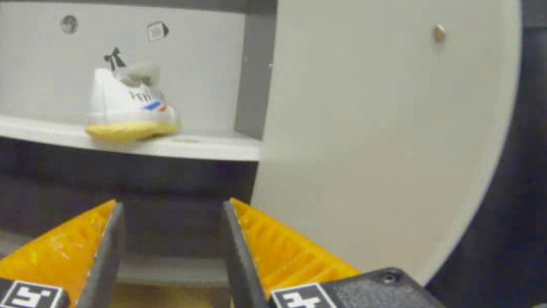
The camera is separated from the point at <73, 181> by 54.6 cm.
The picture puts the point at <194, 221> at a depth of 52.2 cm.
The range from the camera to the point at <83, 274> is 8.5 cm.
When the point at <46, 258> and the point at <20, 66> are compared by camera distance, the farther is the point at <20, 66>.
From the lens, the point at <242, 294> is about 9.8 cm away.
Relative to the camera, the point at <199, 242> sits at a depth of 47.0 cm.
